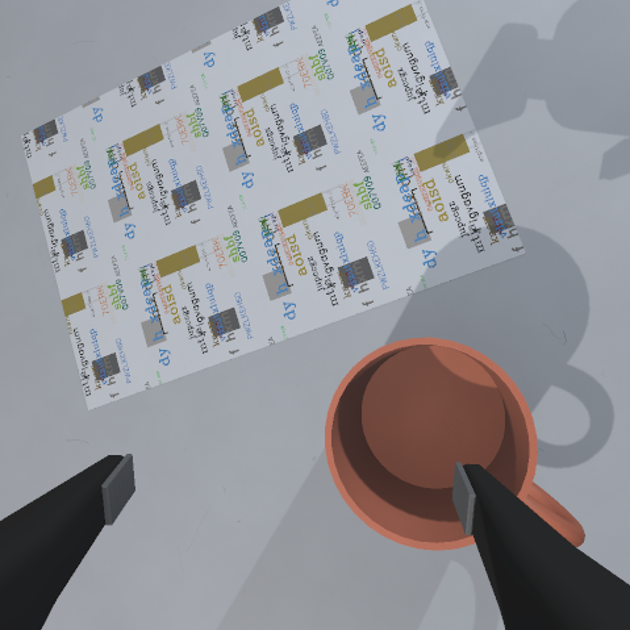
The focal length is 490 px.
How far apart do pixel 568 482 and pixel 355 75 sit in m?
0.267

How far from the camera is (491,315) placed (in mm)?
275

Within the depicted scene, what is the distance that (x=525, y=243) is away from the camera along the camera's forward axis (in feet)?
0.895

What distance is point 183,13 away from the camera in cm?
34.0

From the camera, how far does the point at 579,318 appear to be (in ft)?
0.863

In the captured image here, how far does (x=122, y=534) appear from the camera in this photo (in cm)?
32.5

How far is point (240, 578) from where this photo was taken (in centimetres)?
30.3

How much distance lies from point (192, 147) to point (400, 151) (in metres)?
0.140

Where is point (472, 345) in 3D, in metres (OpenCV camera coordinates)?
(0.090, 0.017, 0.277)

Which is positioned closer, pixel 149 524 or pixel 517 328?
pixel 517 328

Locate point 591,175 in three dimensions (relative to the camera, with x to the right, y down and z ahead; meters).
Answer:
(0.153, -0.077, 0.266)

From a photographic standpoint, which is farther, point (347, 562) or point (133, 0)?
point (133, 0)

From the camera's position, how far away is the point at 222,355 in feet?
1.033

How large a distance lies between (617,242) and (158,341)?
28.1 cm

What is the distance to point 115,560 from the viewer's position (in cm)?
32.5

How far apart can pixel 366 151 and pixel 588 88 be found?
0.129m
